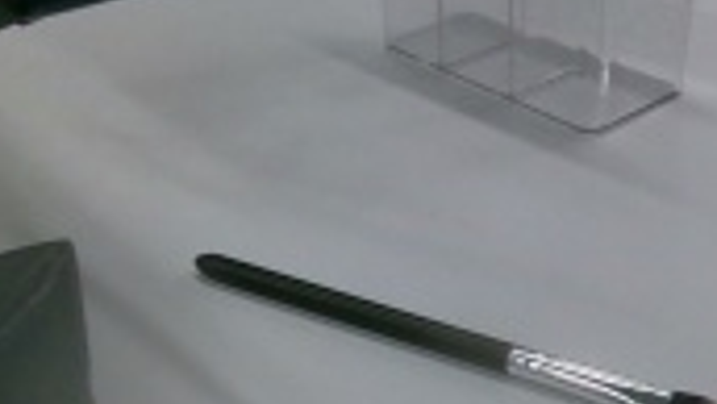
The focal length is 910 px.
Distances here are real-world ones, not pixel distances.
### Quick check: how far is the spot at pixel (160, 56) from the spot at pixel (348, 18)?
3.6 in

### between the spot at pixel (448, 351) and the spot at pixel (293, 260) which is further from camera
the spot at pixel (293, 260)

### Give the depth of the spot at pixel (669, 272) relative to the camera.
10.0 in

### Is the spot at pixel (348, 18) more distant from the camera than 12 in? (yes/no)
yes

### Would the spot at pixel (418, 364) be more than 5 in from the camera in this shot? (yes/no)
yes

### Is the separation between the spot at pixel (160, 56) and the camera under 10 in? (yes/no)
no

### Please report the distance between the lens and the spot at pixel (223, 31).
17.4 in

